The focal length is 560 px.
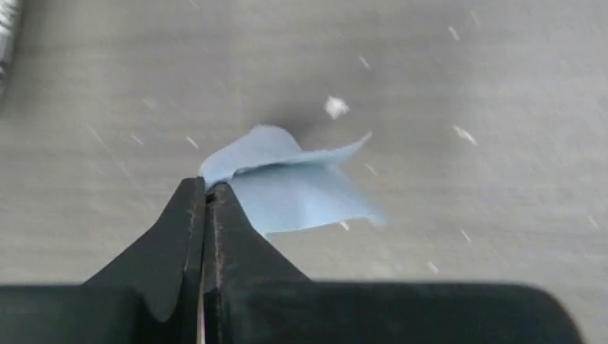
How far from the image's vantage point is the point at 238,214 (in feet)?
0.388

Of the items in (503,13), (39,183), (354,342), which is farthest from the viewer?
(39,183)

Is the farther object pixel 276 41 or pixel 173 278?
pixel 276 41

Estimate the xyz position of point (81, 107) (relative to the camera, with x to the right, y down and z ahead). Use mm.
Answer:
(-135, -39, 321)

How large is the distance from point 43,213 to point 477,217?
254 millimetres

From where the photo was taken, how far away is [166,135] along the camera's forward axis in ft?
1.038

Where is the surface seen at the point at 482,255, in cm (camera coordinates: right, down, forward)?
(8.8, 4.1, 30.3)

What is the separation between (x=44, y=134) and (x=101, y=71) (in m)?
0.057

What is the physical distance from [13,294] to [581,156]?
29.5 centimetres

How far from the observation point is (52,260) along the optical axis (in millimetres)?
342

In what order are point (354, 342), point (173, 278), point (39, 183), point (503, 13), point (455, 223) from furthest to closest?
point (39, 183) > point (455, 223) > point (503, 13) > point (173, 278) > point (354, 342)

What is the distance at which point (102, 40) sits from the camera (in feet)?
1.023

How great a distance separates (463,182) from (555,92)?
0.198 ft

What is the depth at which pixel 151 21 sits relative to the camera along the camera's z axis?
1.004ft

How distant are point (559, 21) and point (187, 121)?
0.194m

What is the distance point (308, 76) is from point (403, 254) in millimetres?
106

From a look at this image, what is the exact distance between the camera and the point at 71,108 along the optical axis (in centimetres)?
32.2

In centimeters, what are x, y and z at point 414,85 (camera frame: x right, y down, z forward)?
(5.4, -4.4, 29.3)

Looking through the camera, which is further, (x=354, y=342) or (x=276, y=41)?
(x=276, y=41)

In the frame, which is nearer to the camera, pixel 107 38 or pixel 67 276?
pixel 107 38

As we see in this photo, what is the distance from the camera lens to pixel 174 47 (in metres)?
0.306

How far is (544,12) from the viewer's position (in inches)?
10.97

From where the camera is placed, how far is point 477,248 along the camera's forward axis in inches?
11.91
